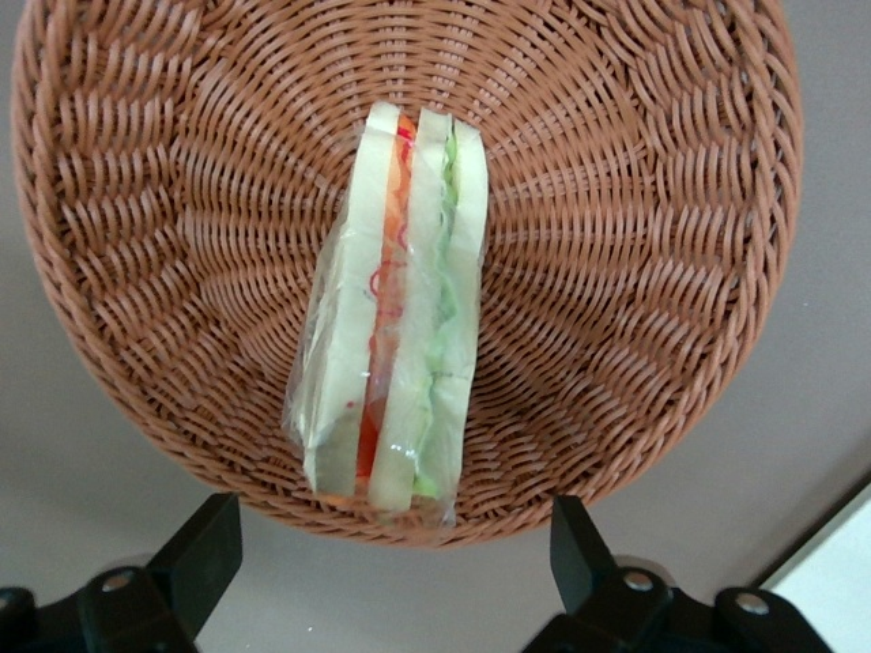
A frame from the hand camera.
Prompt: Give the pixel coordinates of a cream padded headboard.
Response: I can't see the cream padded headboard here.

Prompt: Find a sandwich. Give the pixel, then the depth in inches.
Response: [395, 327], 6.4 inches

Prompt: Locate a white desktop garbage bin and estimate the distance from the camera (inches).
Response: No white desktop garbage bin in view, so I can't say.

